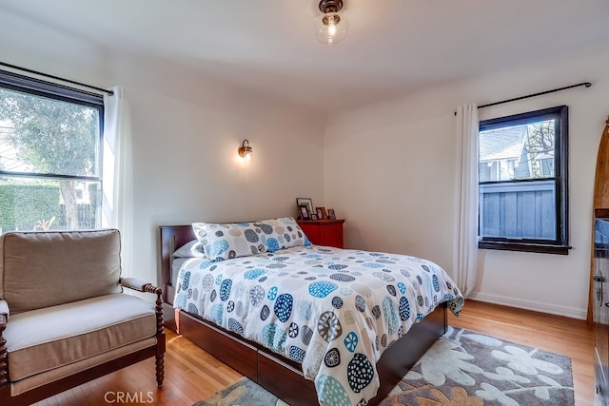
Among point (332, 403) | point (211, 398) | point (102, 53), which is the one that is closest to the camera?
point (332, 403)

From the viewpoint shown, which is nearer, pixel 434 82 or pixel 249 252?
pixel 249 252

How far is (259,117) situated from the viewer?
380 centimetres

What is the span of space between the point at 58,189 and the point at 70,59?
108cm

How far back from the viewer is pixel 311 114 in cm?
449

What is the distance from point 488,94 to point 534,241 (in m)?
1.69

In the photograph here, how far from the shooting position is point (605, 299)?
1.22m

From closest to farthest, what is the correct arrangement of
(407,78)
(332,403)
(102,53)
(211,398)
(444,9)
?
(332,403) → (211,398) → (444,9) → (102,53) → (407,78)

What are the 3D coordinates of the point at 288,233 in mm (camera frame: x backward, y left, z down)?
(-3174, 173, 335)

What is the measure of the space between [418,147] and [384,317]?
271 centimetres

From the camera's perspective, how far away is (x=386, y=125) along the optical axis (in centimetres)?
404

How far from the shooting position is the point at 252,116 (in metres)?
3.73

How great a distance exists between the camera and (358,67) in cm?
304

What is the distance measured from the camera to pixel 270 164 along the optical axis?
3.96 m

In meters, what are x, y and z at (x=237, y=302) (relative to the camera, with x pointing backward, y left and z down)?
(-1.94, 0.45, 0.67)

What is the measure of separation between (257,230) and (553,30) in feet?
10.3

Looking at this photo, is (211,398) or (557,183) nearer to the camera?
(211,398)

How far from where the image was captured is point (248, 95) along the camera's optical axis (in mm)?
3629

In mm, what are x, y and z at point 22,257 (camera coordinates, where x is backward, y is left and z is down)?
(-1771, 1732, 333)

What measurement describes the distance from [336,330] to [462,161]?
2776 mm

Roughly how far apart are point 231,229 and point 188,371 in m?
1.18

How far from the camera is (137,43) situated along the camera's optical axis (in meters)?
2.49

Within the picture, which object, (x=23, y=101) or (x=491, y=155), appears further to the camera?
(x=491, y=155)
